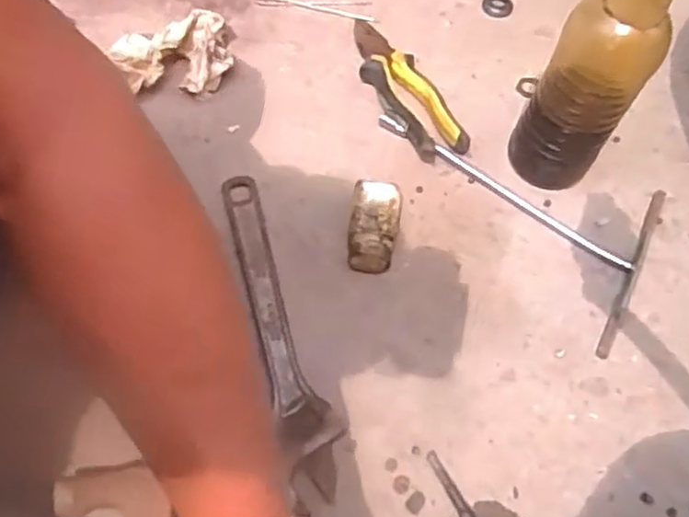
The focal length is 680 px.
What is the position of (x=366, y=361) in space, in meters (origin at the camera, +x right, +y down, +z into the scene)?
(0.018, 0.083, 0.546)

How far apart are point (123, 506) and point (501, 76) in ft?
1.730

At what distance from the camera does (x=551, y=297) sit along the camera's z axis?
585 mm

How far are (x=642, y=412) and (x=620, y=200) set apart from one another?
0.199 meters

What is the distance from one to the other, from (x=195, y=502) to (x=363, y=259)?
0.304 m

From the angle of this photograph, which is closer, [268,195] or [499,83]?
[268,195]

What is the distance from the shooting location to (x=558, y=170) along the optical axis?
60.6 cm

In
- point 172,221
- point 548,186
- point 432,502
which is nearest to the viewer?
point 172,221

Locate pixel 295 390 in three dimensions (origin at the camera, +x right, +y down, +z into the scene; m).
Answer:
(-0.038, 0.102, 0.525)

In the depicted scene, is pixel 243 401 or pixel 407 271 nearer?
pixel 243 401

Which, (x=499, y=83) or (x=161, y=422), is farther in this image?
(x=499, y=83)

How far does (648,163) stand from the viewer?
659 mm

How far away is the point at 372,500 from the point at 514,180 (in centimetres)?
31.7

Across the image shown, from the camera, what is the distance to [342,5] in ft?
2.443

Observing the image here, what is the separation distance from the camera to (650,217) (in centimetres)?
62.5

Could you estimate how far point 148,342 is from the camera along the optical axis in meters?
0.264

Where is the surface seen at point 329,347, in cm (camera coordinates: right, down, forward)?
(-1.2, 7.1, 54.8)

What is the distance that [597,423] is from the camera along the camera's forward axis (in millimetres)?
532

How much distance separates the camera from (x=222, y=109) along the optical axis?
0.666 m

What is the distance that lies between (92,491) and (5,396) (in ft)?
0.379

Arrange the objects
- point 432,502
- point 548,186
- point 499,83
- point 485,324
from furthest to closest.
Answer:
1. point 499,83
2. point 548,186
3. point 485,324
4. point 432,502

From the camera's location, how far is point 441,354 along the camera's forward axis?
55.5 centimetres

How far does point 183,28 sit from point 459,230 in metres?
0.344
